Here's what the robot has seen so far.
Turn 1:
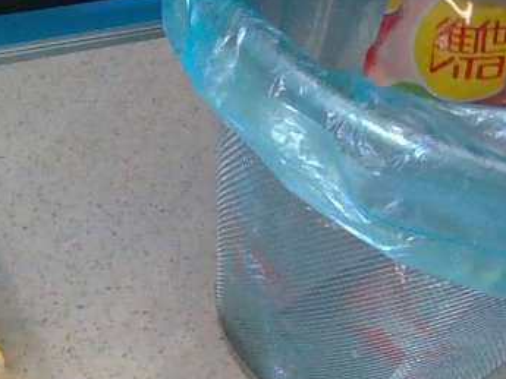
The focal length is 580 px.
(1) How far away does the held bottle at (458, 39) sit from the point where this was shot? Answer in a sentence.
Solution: The scene depth at the held bottle at (458, 39) is 8.9 in.
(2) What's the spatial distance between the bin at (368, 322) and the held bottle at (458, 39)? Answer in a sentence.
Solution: The distance separating the bin at (368, 322) and the held bottle at (458, 39) is roughly 5.1 in.
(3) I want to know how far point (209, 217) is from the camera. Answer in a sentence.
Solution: The camera sees point (209, 217) at a depth of 19.9 in.
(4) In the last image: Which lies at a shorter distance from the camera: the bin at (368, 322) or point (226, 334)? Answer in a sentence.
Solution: Of the bin at (368, 322) and point (226, 334), the camera is closer to the bin at (368, 322).
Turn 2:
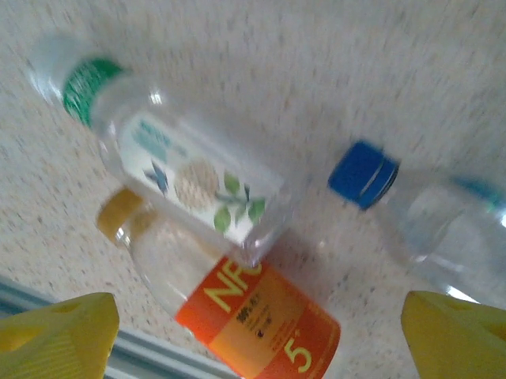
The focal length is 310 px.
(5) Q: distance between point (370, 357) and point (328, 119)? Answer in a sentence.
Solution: The 3D distance between point (370, 357) and point (328, 119) comes to 6.3 in.
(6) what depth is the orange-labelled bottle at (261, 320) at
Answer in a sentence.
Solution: The estimated depth of the orange-labelled bottle at (261, 320) from the camera is 6.1 in.
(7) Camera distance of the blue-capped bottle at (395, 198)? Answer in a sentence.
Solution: Seen from the camera, the blue-capped bottle at (395, 198) lies at a depth of 7.2 in.
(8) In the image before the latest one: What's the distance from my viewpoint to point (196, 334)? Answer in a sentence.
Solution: The camera sees point (196, 334) at a depth of 16.8 in.
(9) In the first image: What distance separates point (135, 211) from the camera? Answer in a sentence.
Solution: Point (135, 211) lies at roughly 19.6 in from the camera.
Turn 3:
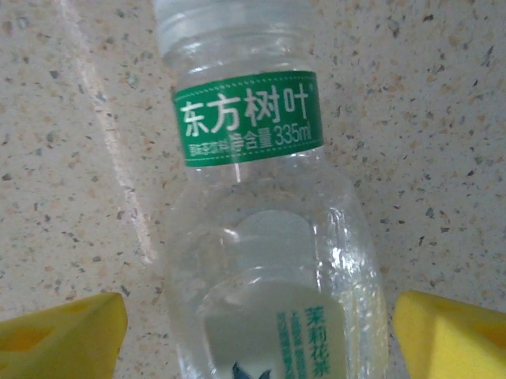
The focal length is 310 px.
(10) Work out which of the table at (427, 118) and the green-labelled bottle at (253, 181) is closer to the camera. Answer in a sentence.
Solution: Between the table at (427, 118) and the green-labelled bottle at (253, 181), the lens is nearest to the green-labelled bottle.
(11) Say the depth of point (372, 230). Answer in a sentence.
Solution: The estimated depth of point (372, 230) from the camera is 4.9 in.
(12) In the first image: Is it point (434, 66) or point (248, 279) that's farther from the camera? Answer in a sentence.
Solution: Ranking point (434, 66) and point (248, 279) by depth, the farther comes out as point (248, 279).
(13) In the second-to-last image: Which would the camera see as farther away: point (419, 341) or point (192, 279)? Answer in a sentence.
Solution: As for point (419, 341) and point (192, 279), the farther away is point (192, 279).
